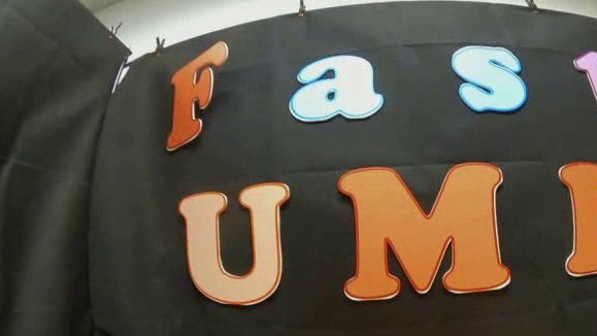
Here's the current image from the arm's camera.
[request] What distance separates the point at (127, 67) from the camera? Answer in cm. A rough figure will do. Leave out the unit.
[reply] 110
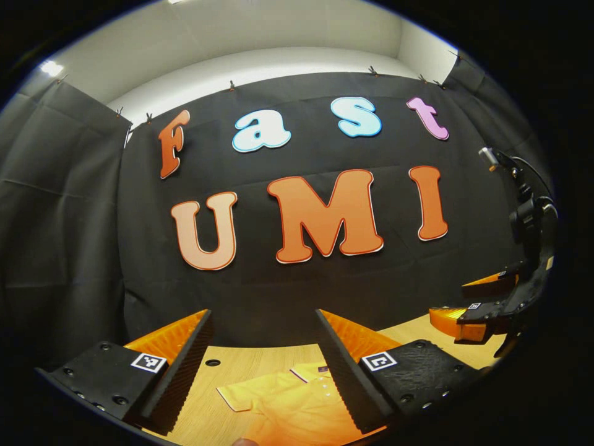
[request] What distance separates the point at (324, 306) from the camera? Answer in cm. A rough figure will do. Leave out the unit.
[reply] 66
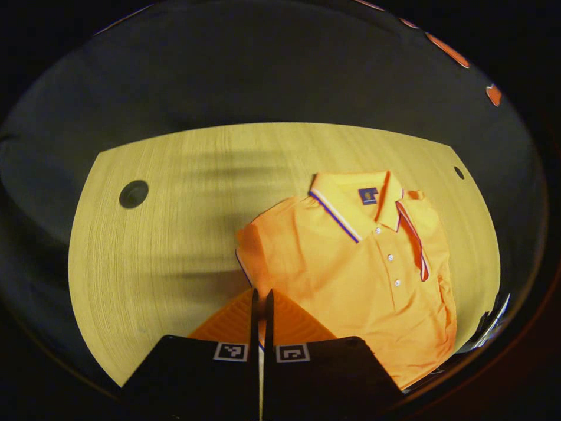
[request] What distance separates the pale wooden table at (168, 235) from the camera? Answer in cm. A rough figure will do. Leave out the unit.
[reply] 21
